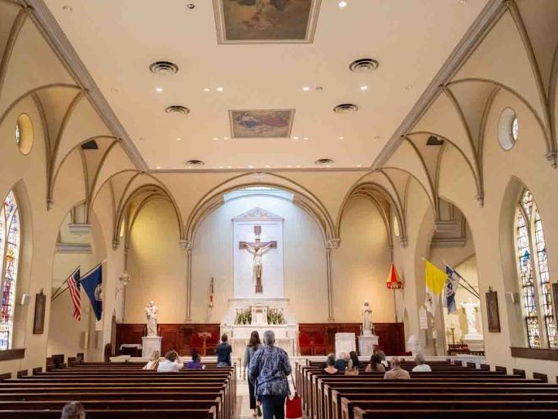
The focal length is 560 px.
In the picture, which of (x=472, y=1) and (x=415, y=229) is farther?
(x=415, y=229)

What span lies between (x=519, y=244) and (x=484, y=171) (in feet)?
6.09

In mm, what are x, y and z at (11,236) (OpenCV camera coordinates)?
(-5986, 614, 12286)

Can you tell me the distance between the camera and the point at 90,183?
633 inches

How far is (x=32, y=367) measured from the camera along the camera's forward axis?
12.7 m

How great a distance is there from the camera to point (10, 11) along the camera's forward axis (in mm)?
8722

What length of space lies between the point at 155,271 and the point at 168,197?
11.2ft

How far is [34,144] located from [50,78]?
2245mm

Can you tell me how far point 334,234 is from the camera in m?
23.0

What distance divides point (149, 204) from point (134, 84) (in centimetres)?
1243

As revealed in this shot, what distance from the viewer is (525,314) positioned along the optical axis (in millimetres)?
12944

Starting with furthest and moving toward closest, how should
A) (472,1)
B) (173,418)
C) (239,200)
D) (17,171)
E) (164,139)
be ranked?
1. (239,200)
2. (164,139)
3. (17,171)
4. (472,1)
5. (173,418)

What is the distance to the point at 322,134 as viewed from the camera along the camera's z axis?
15.2 meters

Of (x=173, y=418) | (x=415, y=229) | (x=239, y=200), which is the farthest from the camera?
(x=239, y=200)

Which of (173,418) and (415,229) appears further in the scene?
(415,229)

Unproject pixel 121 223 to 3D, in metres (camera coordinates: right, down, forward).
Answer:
(-5.96, 0.54, 21.04)

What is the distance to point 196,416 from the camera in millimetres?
5466

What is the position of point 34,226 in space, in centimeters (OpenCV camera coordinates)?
(-565, 39, 1272)

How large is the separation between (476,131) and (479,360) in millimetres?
7239

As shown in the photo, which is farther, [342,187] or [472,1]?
[342,187]

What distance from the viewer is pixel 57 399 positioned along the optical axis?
23.3 ft

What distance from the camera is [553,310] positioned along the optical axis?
36.0ft

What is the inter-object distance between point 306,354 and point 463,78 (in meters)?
13.9
